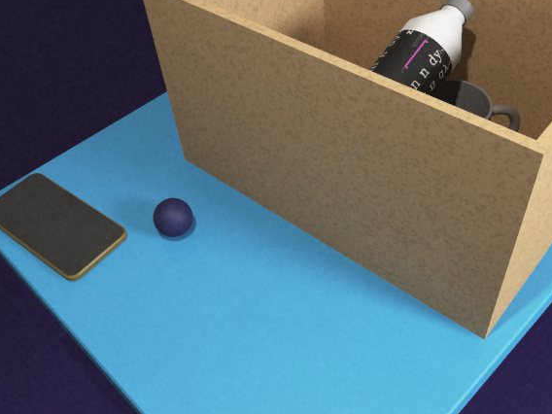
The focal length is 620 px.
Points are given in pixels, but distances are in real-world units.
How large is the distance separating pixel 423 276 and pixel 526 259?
0.282 ft

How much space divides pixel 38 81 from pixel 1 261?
2.584 ft

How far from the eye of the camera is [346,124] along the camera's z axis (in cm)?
48.4

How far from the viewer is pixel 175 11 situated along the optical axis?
54.8cm

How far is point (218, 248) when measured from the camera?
0.630 meters

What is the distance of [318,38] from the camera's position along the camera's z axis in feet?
2.624

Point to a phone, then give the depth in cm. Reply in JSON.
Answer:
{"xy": [55, 225], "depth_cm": 65.7}

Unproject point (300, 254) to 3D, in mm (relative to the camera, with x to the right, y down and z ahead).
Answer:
(25, 47, 616)

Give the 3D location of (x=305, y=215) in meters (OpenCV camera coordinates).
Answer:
(0.029, 0.008, 0.613)

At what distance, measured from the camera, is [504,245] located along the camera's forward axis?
17.58 inches

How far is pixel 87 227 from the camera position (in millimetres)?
651

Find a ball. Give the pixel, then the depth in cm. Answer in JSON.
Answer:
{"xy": [173, 217], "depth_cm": 61.6}

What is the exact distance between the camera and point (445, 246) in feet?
1.620

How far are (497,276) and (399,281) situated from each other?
0.371 ft

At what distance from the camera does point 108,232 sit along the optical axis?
2.115 feet

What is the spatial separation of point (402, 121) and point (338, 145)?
0.078 meters
